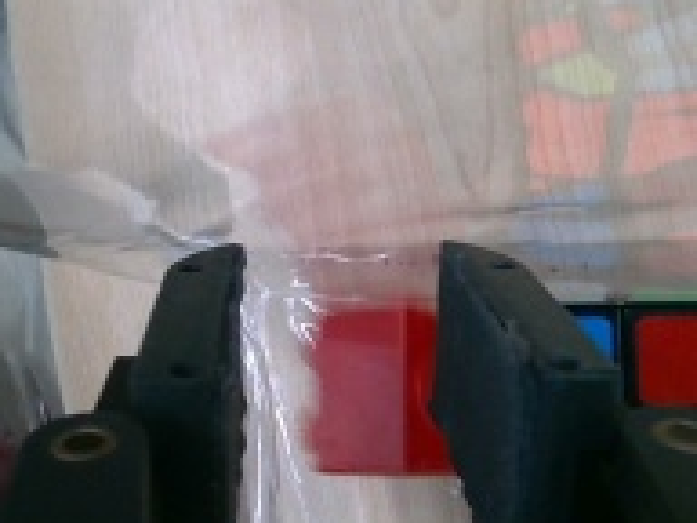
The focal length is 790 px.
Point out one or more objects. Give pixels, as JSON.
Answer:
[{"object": "small red block", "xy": [375, 386]}]

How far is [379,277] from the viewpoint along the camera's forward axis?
0.656 ft

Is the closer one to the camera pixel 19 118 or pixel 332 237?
pixel 332 237

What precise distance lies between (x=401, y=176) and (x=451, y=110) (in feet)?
0.067

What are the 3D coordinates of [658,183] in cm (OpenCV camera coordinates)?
(7.1, -1.8, 19.0)

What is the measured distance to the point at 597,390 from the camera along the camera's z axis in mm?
72

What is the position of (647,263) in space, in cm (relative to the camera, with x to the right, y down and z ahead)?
(6.9, 0.0, 18.9)

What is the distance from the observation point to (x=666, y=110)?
0.627ft

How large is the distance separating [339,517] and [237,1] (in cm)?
13.9

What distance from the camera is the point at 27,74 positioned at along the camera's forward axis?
225mm

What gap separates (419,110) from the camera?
0.202 m

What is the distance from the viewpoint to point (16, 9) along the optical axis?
8.97 inches

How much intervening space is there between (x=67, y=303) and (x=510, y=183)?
125 millimetres

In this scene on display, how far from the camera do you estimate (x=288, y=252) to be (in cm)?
20.5

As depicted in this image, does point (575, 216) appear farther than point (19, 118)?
No

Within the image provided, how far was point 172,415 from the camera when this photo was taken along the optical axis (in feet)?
0.234

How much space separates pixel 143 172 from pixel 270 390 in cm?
7.0

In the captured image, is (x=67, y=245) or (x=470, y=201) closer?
(x=470, y=201)
